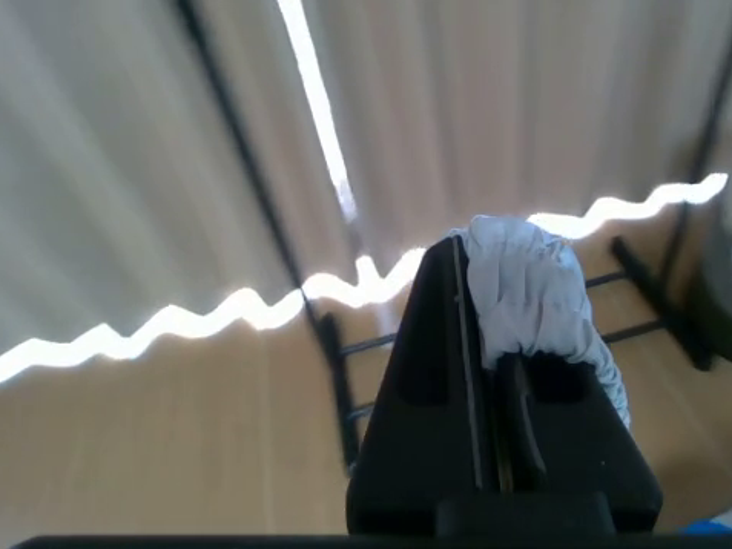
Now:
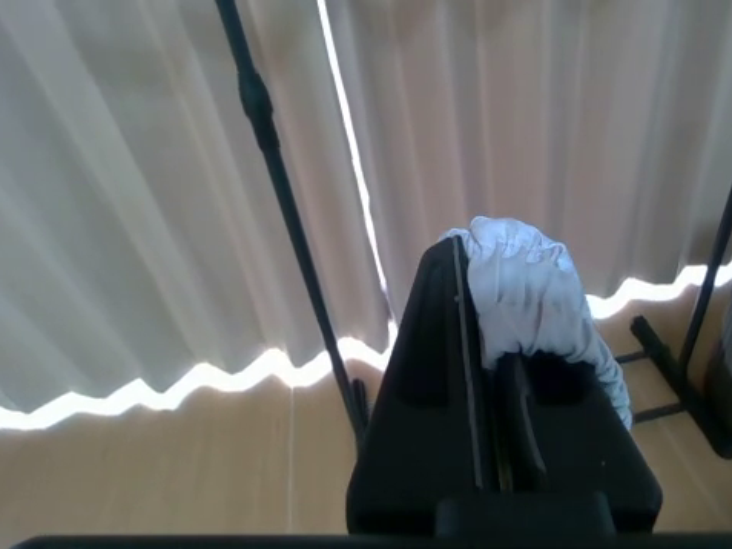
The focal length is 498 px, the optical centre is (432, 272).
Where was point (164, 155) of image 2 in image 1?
[88, 74]
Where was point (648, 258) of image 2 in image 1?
[624, 176]
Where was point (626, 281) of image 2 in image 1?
[602, 200]
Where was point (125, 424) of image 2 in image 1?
[85, 375]
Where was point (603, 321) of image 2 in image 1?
[579, 241]
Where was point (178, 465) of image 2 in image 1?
[148, 414]
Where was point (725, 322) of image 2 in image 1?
[704, 237]
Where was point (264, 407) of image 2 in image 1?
[232, 353]
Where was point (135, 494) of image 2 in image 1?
[105, 446]
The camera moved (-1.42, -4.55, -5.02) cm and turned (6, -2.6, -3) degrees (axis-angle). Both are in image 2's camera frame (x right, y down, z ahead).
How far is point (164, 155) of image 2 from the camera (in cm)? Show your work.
In image 1: (88, 74)
Lens distortion: small
Without the rotation = (88, 74) rotated by (-6, 2.6, 3) degrees = (141, 121)
Parallax in y = 121 - 155 = -34 px
Pixels from centre = 121 - 272 = -151 px
Depth = (focal length × move down - pixels from centre × move ahead) / parallax = (498 × (-4.55) - (-151) × (-5.02)) / (-34) = (-2265.9 - 758.02) / (-34) = -3023.92 / (-34) = 88.9 cm
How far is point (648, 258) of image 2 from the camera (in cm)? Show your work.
In image 1: (624, 176)
Lens distortion: small
Without the rotation = (624, 176) rotated by (-6, 2.6, 3) degrees = (651, 239)
Parallax in y = 239 - 258 = -19 px
Pixels from centre = 239 - 272 = -33 px
Depth = (focal length × move down - pixels from centre × move ahead) / parallax = (498 × (-4.55) - (-33) × (-5.02)) / (-19) = (-2265.9 - 165.66) / (-19) = -2431.56 / (-19) = 128.0 cm
